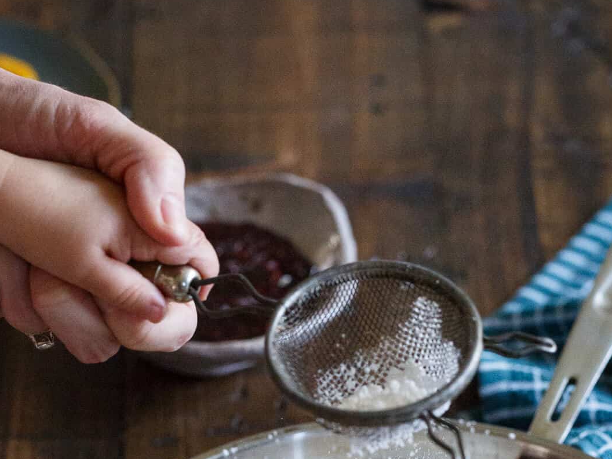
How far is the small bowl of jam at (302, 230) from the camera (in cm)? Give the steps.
Opposite edges: (146, 359), (341, 201)
Real size: about 10.1 cm
Size in the image = sqrt((341 - 146)^2 + (359 - 201)^2) = 251 px
Focal length: about 2410 px
Depth = focal length * real size / size in the image = 2410 * 10.1 / 251 = 97.0 cm
